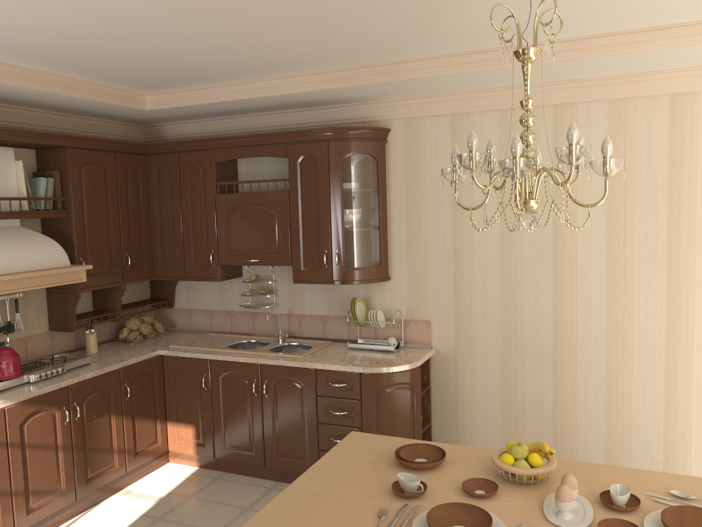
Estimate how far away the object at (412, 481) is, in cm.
216.1
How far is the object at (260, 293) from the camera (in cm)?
452.1
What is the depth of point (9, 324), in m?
3.824
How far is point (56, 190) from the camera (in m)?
3.954
